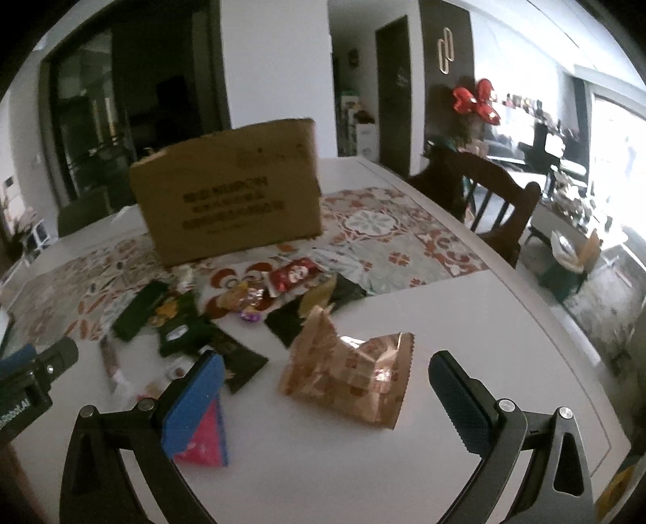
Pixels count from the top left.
(1) The spot at pixel (479,306) is how far from the camera?
Solution: About 8.4 in
(2) the camera and the spot at pixel (254,163) less than 14 in apart?
Solution: Yep
(3) Taking 30 in as the threshold, is the spot at pixel (210,231) beyond it from the camera?
Solution: Nope
(4) between the spot at pixel (194,186) and the spot at pixel (214,109) which is further from camera
Solution: The spot at pixel (214,109)
(5) camera distance: the spot at pixel (265,84) less than the spot at pixel (365,198)?
Solution: Nope
(6) What is the distance between the spot at pixel (265,84) and the spot at pixel (194,186), measured point to point?
Solution: About 49.6 in
